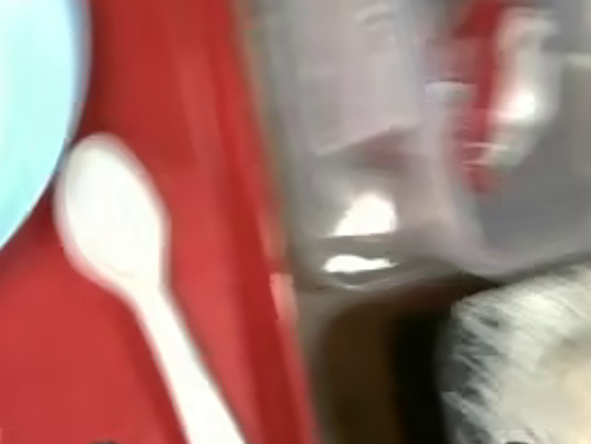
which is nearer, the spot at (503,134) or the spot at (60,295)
The spot at (60,295)
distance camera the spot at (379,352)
Roughly 317 mm
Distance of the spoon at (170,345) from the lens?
Roughly 266 mm
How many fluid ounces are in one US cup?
8 fluid ounces
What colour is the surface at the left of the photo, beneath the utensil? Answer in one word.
Red
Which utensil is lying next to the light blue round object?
a spoon
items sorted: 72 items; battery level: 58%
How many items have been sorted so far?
72 items have been sorted so far.
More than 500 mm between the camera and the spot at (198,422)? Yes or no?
No
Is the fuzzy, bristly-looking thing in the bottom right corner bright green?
No, the fuzzy thing in the bottom right corner is whitish and grey, not green.
